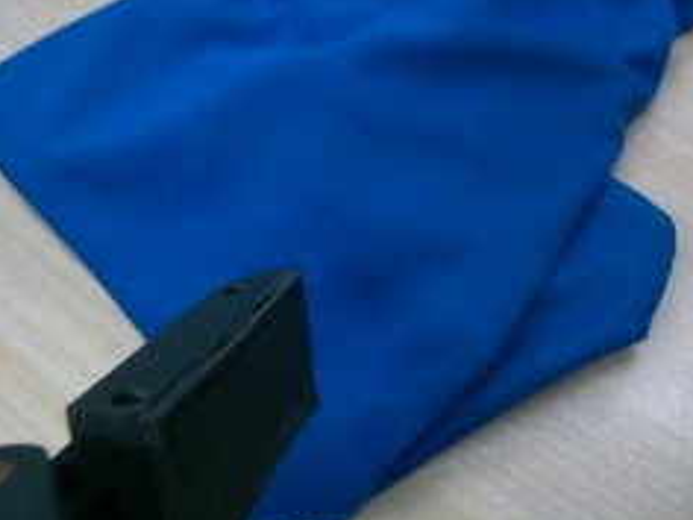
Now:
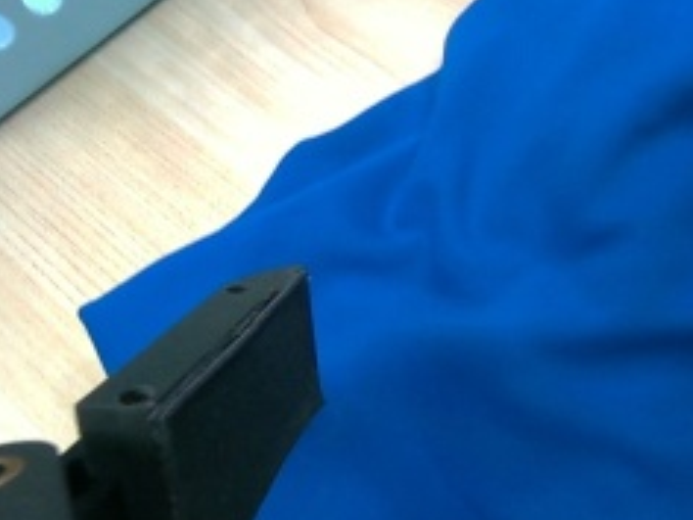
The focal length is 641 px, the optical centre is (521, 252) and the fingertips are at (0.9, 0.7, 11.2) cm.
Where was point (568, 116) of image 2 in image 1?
out of view
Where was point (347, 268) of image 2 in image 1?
[217, 38]
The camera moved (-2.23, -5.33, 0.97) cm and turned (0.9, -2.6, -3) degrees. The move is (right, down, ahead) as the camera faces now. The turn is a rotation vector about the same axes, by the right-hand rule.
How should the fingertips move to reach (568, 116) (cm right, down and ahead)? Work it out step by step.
In image 1: out of view, so can't triangulate
Estimated depth: about 13.7 cm
Right of the camera = (x - centre x) * depth / focal length = (568 - 521) * 13.7 / 641 = 1.0 cm
Down from the camera = (y - centre y) * depth / focal length = (116 - 252) * 13.7 / 641 = -2.9 cm
Offset = (right, down, depth) - fingertips = (1.0, -2.9, 13.7) - (0.9, 0.7, 11.2) = (0.1, -3.6, 2.5) cm
Is that point where the fingertips would close? no
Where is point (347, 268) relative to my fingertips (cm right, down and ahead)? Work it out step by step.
In image 1: (217, 38)
Lens distortion: small
With the camera's turn undone = (217, 38) rotated by (-0.9, 2.6, 3) degrees = (264, 39)
Parallax in y = 39 - 268 = -229 px
Pixels from centre = 39 - 252 = -213 px
Depth = (focal length * move down - pixels from centre * move ahead) / parallax = (641 * (-5.33) - (-213) * 0.97) / (-229) = (-3416.53 - (-206.61)) / (-229) = -3209.92 / (-229) = 14.0 cm
Right of the camera = (x - centre x) * depth / focal length = (347 - 521) * 14.0 / 641 = -3.8 cm
Down from the camera = (y - centre y) * depth / focal length = (268 - 252) * 14.0 / 641 = 0.3 cm
Offset = (right, down, depth) - fingertips = (-3.8, 0.3, 14.0) - (0.9, 0.7, 11.2) = (-4.7, -0.4, 2.8) cm
Is that point where the fingertips would close? no
